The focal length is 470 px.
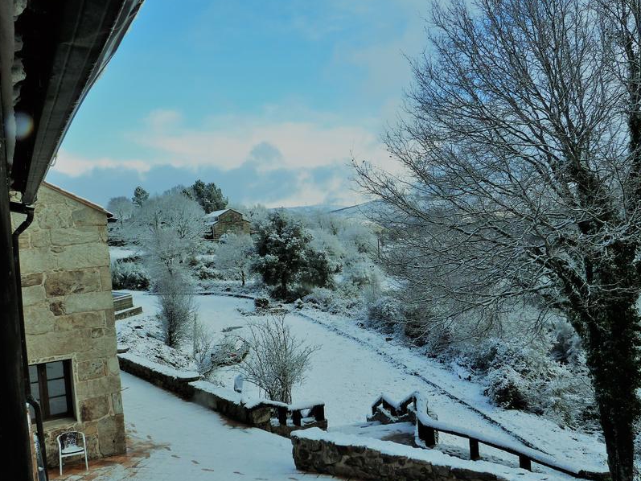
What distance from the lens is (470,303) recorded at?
8.15m

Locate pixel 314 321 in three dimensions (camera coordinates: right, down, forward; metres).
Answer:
(-0.34, 4.29, 24.96)

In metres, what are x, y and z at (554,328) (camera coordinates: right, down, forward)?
(7.32, 2.76, 14.83)

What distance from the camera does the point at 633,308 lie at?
7.92 m

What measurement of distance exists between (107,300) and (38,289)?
3.06 ft

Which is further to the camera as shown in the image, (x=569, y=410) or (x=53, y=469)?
(x=569, y=410)

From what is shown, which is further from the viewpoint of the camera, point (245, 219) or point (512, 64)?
point (245, 219)

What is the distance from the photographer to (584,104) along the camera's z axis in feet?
24.5

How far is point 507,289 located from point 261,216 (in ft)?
83.8

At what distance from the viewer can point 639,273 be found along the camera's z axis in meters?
7.76

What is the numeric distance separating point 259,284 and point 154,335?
11613 mm

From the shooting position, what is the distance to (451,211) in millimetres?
7902

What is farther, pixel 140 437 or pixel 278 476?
pixel 140 437

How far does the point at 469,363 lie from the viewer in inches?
693

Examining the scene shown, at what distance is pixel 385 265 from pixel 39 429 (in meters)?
6.90

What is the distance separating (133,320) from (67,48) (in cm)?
2275

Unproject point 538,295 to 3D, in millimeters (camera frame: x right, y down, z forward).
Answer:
(4058, 1032, 8836)

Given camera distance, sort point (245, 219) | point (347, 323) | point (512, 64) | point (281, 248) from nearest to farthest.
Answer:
1. point (512, 64)
2. point (347, 323)
3. point (281, 248)
4. point (245, 219)

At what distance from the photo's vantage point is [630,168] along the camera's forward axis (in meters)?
7.15

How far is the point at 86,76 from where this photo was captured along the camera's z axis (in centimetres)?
122

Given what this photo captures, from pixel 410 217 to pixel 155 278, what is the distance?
82.5 feet

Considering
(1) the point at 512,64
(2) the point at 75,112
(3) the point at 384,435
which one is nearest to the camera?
(2) the point at 75,112

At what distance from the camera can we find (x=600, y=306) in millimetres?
7690
